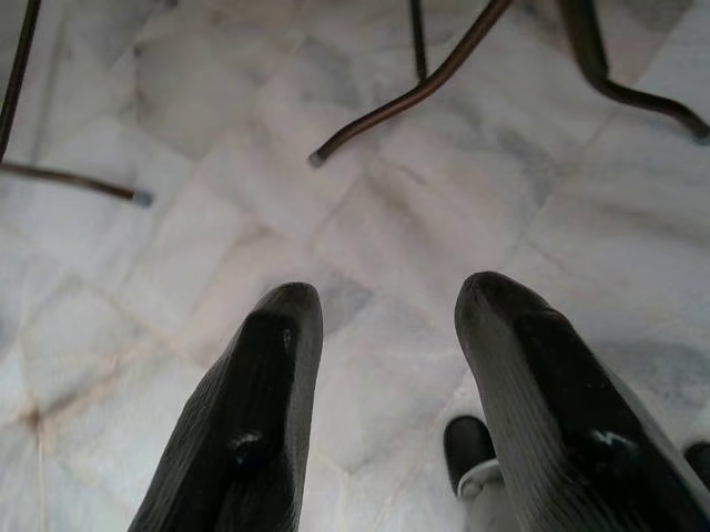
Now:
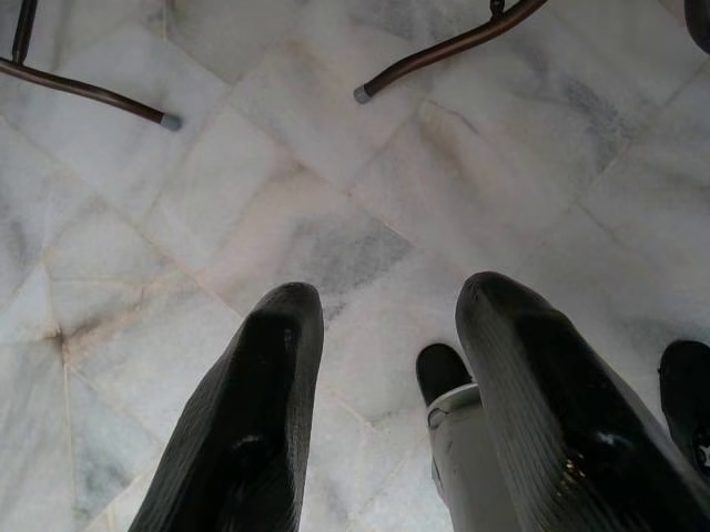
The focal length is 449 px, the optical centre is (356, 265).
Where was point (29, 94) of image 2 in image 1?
[9, 187]
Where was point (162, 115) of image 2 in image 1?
[132, 195]
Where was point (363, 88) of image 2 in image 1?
[316, 152]
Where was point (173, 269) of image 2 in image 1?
[147, 338]
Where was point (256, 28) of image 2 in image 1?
[218, 110]
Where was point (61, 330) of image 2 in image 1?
[36, 409]
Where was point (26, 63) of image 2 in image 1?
[5, 159]
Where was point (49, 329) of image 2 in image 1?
[24, 410]
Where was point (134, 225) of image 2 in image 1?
[109, 299]
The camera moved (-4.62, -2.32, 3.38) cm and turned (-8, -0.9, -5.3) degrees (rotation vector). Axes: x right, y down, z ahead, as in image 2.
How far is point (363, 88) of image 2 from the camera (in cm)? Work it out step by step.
Same point in image 1: (316, 152)
Lens distortion: small
With the camera's turn undone = (316, 152) rotated by (8, 0.9, 5.3) degrees = (335, 80)
Shift in x = 335 - 363 = -28 px
Pixels from centre = 335 - 356 = -21 px
Depth = (focal length * move right - pixels from centre * move ahead) / shift = (449 * (-4.62) - (-21) * 3.38) / (-28) = (-2074.38 - (-70.98)) / (-28) = -2003.4 / (-28) = 71.5 cm
